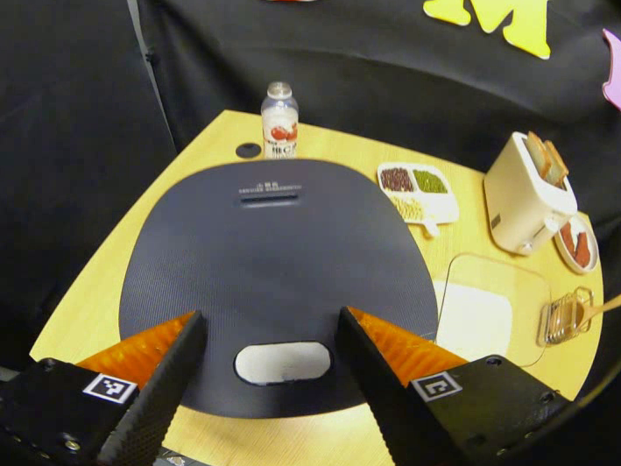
<question>If I'm looking through this camera, how far away is the surface at x=166, y=42 (m)?</question>
<answer>0.503m</answer>
<question>What depth does the camera see the surface at x=191, y=244 at (m)?</question>
<answer>0.167m</answer>
<question>Tell me the distance between the camera and the surface at x=370, y=35. Answer in m.</question>
<answer>0.425m</answer>
<question>If you measured straight from the rice cooker at x=271, y=263 to the surface at x=191, y=244 with a ruler, what would you get (m)?</question>
<answer>0.054m</answer>
<question>Which is closer: the rice cooker at x=271, y=263, the surface at x=324, y=137?</question>
<answer>the rice cooker at x=271, y=263</answer>
<question>Going by depth from the camera, is the surface at x=156, y=51 the nearer one relative to the surface at x=90, y=187? Return a boolean.</question>
<answer>true</answer>
